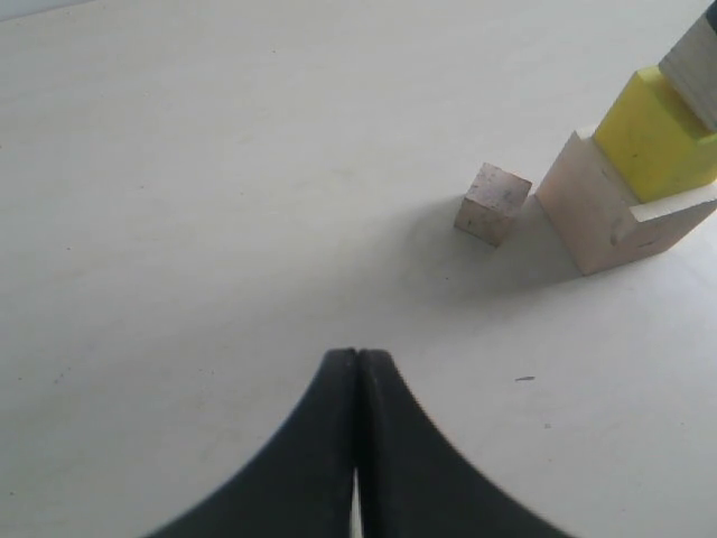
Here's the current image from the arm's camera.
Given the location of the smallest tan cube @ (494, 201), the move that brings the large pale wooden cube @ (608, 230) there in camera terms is 7.2 cm left, 2.2 cm up and 2.1 cm forward.
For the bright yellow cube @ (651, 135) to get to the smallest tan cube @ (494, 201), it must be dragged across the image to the left.
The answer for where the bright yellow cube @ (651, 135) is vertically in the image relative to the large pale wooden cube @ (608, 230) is up.
